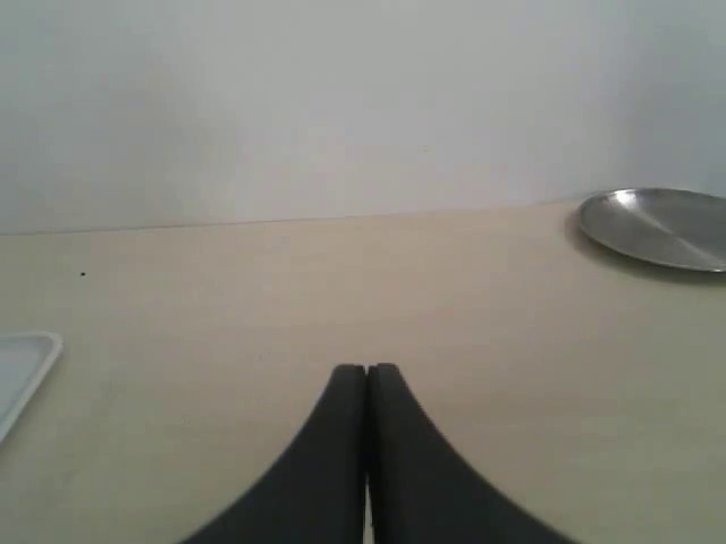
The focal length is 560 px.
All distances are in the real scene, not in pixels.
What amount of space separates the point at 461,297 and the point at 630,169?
0.298 metres

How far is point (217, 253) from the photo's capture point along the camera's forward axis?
24.07 inches

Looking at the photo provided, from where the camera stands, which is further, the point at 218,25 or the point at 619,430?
the point at 218,25

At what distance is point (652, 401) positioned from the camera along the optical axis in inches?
15.25

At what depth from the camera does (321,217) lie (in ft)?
2.232

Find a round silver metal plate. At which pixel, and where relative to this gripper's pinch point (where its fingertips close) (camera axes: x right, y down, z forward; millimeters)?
(658, 227), offset (314, -57, 479)

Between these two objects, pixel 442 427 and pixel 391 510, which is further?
pixel 442 427

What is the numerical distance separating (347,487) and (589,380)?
1.252ft

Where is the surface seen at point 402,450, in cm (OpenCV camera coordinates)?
(0.6, 3.0, 8.2)

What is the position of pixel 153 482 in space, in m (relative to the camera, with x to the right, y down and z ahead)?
(-0.128, 0.143, 0.347)

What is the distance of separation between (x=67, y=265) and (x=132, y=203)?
11.3 cm

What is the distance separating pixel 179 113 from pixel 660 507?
55.6cm

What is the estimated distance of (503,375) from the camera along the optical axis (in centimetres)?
41.7

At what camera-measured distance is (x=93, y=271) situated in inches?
22.96

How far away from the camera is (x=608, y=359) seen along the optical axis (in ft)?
1.403

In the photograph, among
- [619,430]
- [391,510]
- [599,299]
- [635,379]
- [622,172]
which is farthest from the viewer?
[622,172]

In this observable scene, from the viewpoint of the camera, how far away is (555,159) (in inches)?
25.47

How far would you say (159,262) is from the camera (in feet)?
1.960
